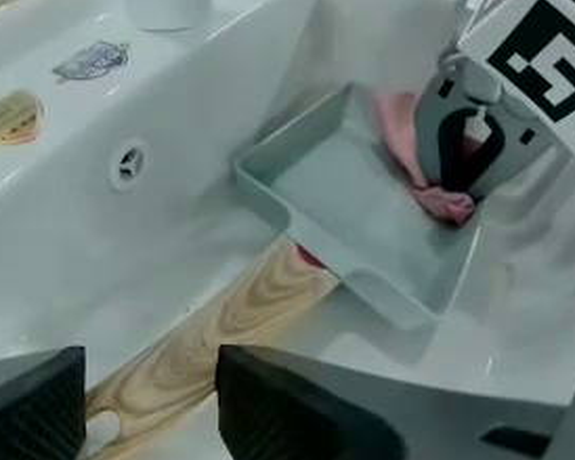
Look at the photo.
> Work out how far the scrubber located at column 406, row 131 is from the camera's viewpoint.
11.2 inches
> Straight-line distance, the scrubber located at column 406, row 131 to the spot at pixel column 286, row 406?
10.4 inches
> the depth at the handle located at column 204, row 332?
4.8 inches
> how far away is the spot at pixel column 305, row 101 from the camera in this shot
12.3 inches
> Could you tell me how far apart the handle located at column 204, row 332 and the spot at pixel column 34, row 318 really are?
3.2 inches
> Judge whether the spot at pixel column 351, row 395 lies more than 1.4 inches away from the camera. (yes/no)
yes
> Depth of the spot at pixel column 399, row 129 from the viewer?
11.3 inches
